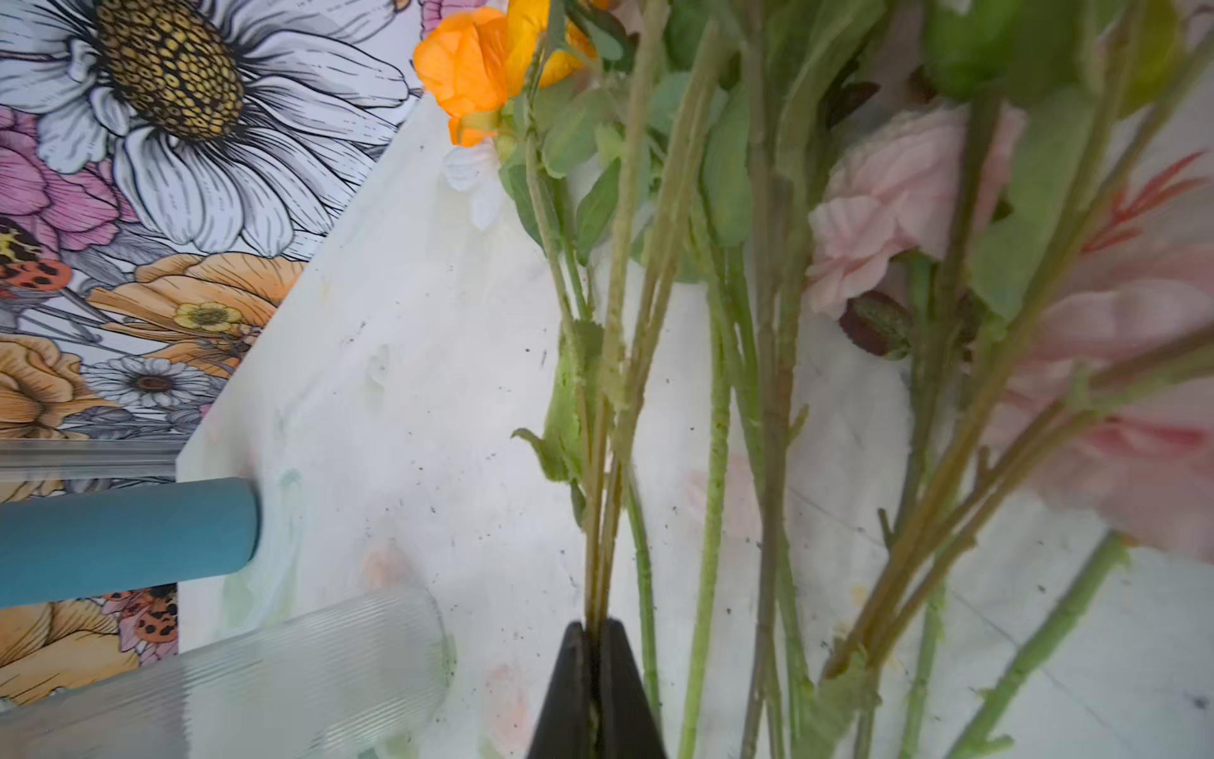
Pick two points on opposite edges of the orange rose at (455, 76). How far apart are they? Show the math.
Actual size ≈ 5.3 cm
Edge pixels: (420, 77), (505, 76)
Size in pixels = sqrt((505 - 420)^2 + (77 - 76)^2) = 85 px
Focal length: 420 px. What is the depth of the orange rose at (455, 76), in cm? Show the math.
Depth = focal length * actual size / size in pixels = 420 * 5.3 / 85 = 26.2 cm
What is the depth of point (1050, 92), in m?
0.098
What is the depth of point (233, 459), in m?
0.531
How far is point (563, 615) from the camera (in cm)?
22.9
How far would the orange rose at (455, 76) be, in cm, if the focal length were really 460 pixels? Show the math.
Depth = focal length * actual size / size in pixels = 460 * 5.3 / 85 = 28.7 cm
